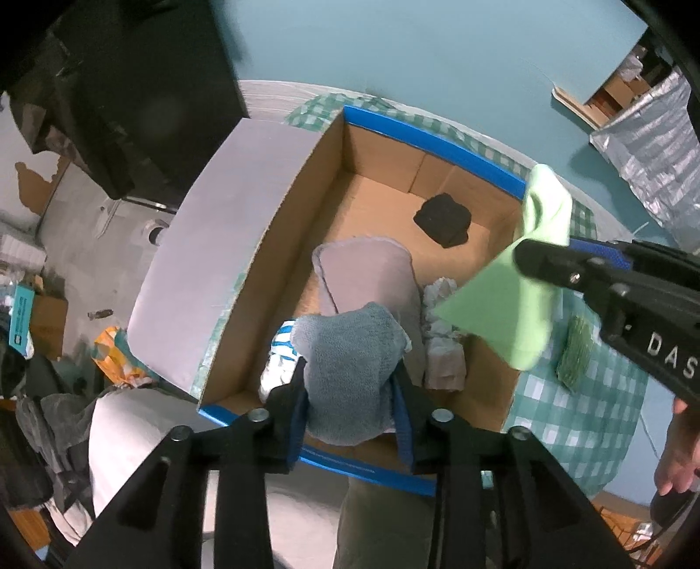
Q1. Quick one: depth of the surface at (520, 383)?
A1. It's 28.9 cm away.

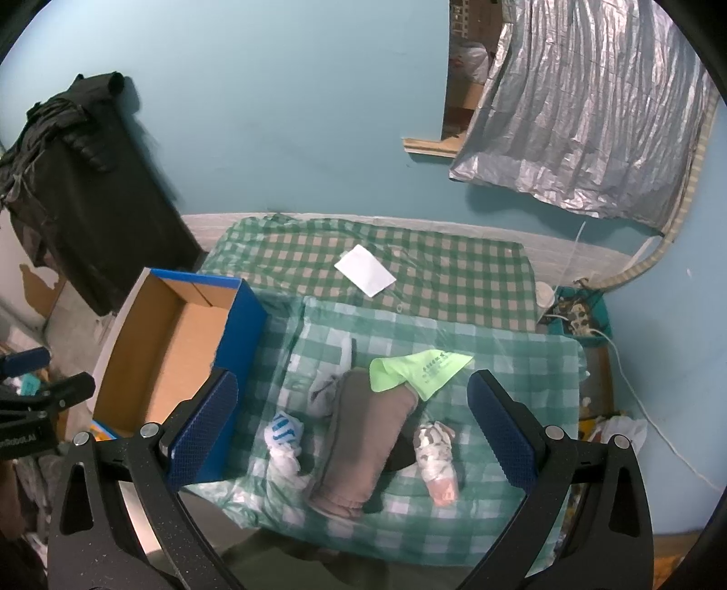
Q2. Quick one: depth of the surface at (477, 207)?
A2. It's 85.0 cm away.

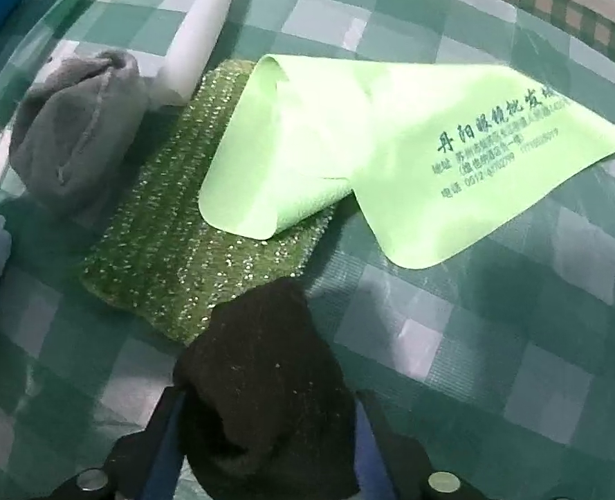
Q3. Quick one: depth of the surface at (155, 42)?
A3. It's 18.1 cm away.

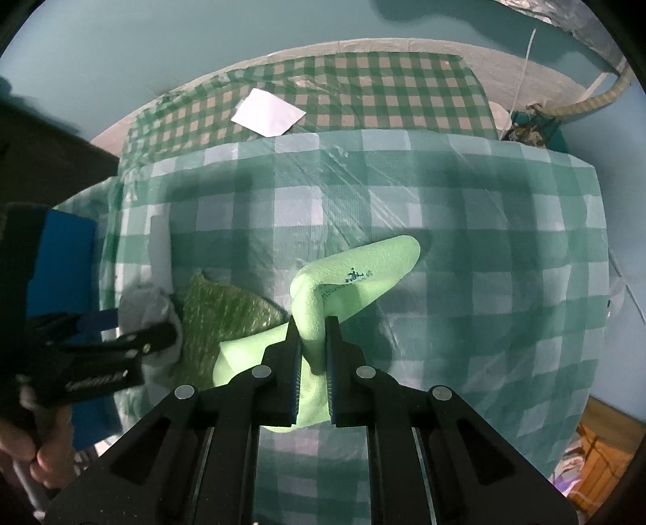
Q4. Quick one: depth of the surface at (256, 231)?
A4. It's 17.9 cm away.

